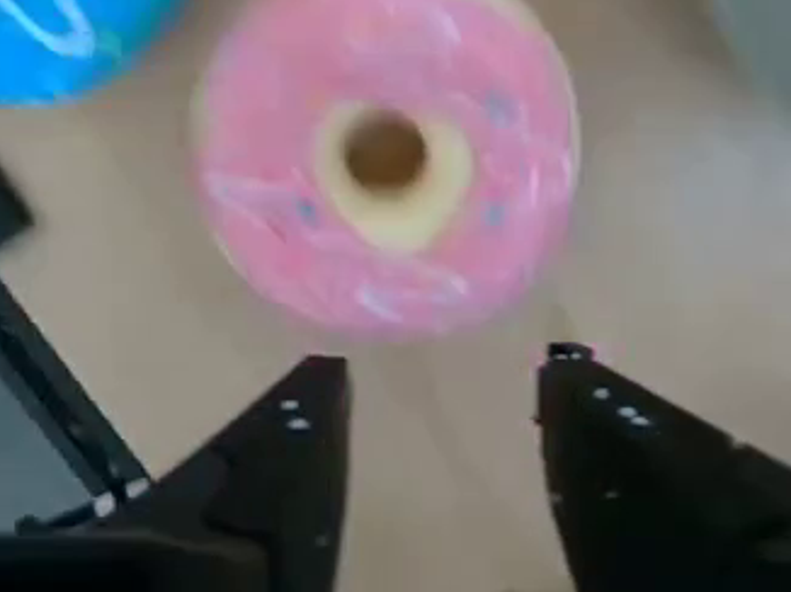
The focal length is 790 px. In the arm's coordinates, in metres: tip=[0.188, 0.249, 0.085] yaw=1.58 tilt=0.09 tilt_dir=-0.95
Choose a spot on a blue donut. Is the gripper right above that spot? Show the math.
Blue donut: at (6, 30)
Where the gripper would land: (439, 199)
Error right in the image ≈ -0.086 m
Error up in the image ≈ 0.037 m
Image right, in the arm's axes = (cos(yaw), sin(yaw)) = (cos(1.58), sin(1.58)) = (-0.009, 1.000)
Image up, in the arm's axes = (-sin(yaw), cos(yaw)) = (-1.000, -0.009)
Move = error right × image right + error up × image up = -0.086 × (-0.009, 1.000) + 0.037 × (-1.000, -0.009) = (-0.036, -0.086) m
Target = tip + move = (0.188, 0.249) + (-0.036, -0.086) = (0.152, 0.163) m
Length of the move = √((-0.036)² + (-0.086)²) = 0.093 m
Lined up (within 0.02 m)? 0.093 ≥ 0.02, so no
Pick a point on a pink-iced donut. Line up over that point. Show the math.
Pink-iced donut: at (389, 129)
Where the gripper would land: (439, 199)
Error right in the image ≈ -0.012 m
Error up in the image ≈ 0.014 m
Image right, in the arm's axes = (cos(yaw), sin(yaw)) = (cos(1.58), sin(1.58)) = (-0.009, 1.000)
Image up, in the arm's axes = (-sin(yaw), cos(yaw)) = (-1.000, -0.009)
Move = error right × image right + error up × image up = -0.012 × (-0.009, 1.000) + 0.014 × (-1.000, -0.009) = (-0.014, -0.012) m
Target = tip + move = (0.188, 0.249) + (-0.014, -0.012) = (0.174, 0.237) m
Length of the move = √((-0.014)² + (-0.012)²) = 0.018 m
Lined up before the move (within 0.02 m)? 0.018 < 0.02, so yes
